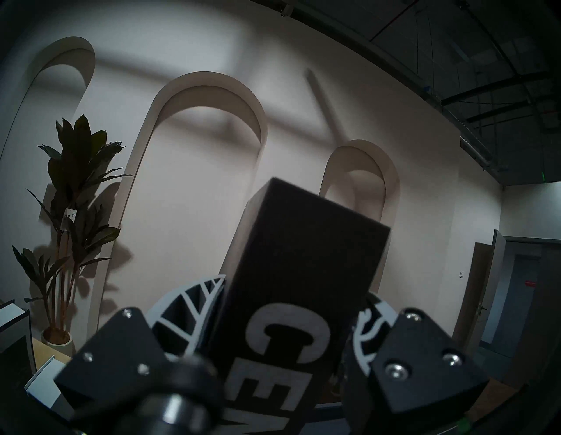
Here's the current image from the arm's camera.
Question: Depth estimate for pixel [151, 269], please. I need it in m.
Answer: Approximately 1.44 m.

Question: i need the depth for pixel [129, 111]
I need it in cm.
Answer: 122 cm, roughly.

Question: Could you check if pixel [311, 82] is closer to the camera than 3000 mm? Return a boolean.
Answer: True

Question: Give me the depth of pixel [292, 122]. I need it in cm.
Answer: It's about 154 cm away.

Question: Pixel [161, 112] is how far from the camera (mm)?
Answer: The camera is 1453 mm from pixel [161, 112].

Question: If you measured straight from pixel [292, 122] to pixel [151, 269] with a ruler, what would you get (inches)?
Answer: They're about 58 in apart.

